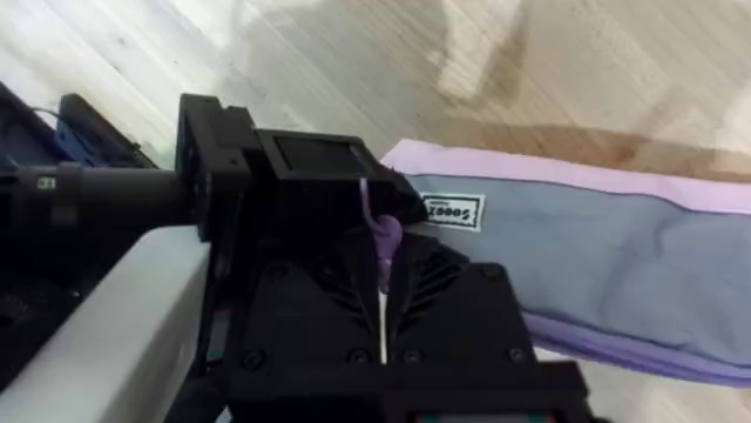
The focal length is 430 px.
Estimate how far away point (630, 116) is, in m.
0.226
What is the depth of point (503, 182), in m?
0.230
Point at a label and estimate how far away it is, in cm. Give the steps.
Location: (454, 209)
Edge pixels: (428, 210), (482, 213)
Apparent size = sqrt((482 - 428)**2 + (213 - 210)**2) = 54 px
Actual size ~ 2.8 cm
Distance from the camera = focal length * actual size / apparent size = 430 * 2.8 / 54 = 22.3 cm
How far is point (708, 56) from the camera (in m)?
0.201
